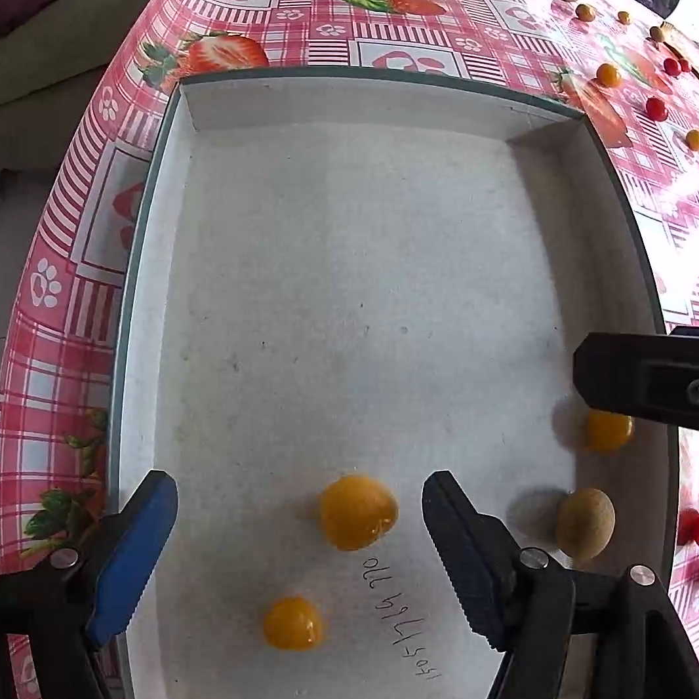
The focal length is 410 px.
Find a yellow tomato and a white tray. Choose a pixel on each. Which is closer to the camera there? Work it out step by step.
Yellow tomato: pixel (359, 509), depth ≈ 11.9 cm
White tray: pixel (373, 269), depth ≈ 15.8 cm
Depths: 11.9 < 15.8
Closer: yellow tomato
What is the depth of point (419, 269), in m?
0.157
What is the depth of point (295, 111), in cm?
16.9
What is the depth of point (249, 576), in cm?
13.5
